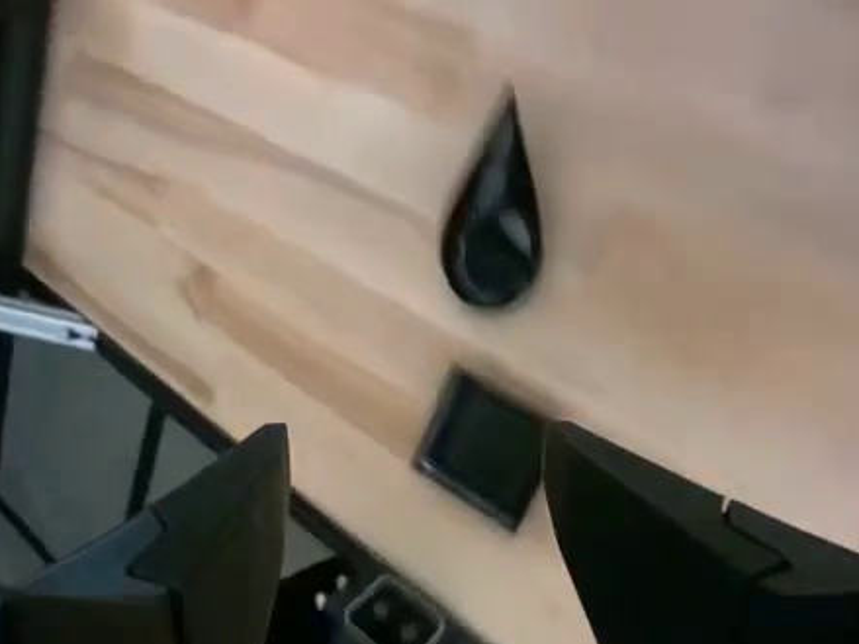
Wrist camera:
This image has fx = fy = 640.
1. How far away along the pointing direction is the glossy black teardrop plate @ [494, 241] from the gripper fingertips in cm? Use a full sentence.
Ignoring sideways offset, the glossy black teardrop plate @ [494, 241] is ahead of the fingertips along the gripper's pointing direction by 19.5 centimeters.
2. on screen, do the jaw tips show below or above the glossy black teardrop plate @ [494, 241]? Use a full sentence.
In the image, the jaw tips are below the glossy black teardrop plate @ [494, 241].
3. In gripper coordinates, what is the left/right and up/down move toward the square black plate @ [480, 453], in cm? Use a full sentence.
To line the gripper up with the square black plate @ [480, 453] in its own frame, it should move 4.3 centimeters right and 10.3 centimeters down.
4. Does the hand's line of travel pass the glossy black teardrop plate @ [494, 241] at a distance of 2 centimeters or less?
No
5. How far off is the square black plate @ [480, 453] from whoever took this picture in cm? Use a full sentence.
The distance between the lens and the square black plate @ [480, 453] is 31.2 centimeters.
